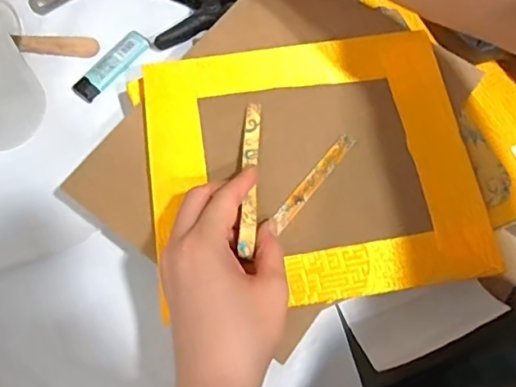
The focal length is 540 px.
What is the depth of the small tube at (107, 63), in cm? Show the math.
Endpoints: (77, 96), (145, 37)
Real size ≈ 8.0 cm
Size in pixels = √((145 - 77)² + (96 - 37)²) = 90 px
Depth = focal length · real size / size in pixels = 540 · 8.0 / 90 = 48.0 cm
